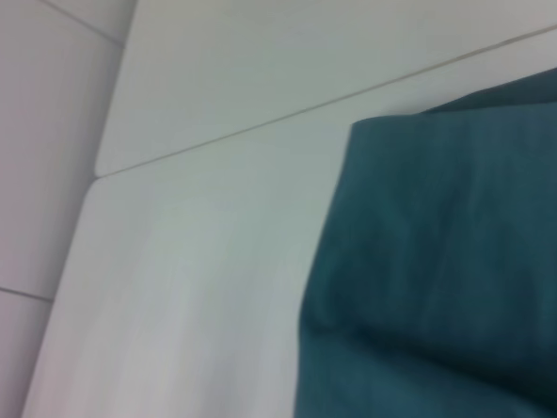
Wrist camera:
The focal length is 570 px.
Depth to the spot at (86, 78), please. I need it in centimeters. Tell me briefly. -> Roughly 83.3 cm.
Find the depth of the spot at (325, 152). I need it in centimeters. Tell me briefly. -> Close to 44.9 cm.
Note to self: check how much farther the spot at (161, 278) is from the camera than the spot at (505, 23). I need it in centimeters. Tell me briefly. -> By about 21.1 cm.
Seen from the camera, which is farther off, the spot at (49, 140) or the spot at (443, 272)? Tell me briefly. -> Farther: the spot at (49, 140)
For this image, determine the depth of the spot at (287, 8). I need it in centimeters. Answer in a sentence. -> Its depth is about 55.7 cm.
